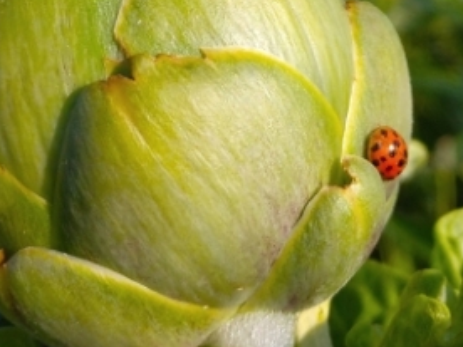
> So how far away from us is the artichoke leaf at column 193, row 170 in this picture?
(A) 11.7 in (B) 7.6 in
B
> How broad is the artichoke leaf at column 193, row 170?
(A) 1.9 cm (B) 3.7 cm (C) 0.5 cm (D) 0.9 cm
B
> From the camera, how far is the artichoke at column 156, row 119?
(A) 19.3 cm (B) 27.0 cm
A
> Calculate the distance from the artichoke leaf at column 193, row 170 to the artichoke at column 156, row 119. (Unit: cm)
0.8 cm
